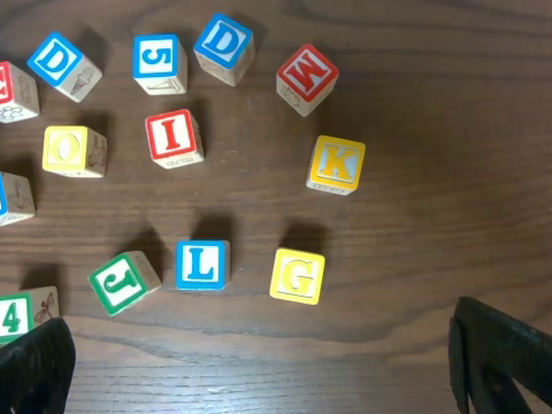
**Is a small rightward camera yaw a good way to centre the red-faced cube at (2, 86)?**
no

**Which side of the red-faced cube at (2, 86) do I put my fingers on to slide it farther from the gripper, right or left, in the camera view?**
right

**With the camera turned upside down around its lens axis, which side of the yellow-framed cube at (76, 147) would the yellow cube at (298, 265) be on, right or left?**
left

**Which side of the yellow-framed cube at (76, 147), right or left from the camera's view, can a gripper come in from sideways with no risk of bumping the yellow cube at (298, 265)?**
left

